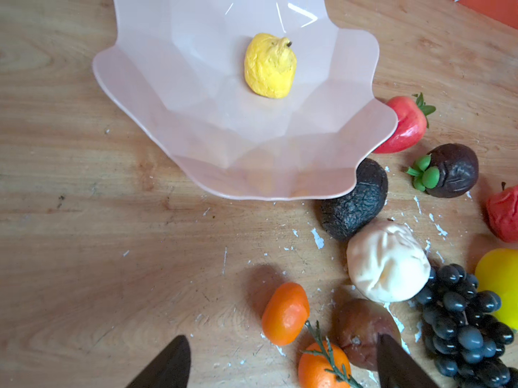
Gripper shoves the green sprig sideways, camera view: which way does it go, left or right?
right
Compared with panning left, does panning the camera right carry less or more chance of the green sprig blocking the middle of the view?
more
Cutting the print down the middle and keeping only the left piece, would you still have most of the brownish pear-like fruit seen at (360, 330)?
no
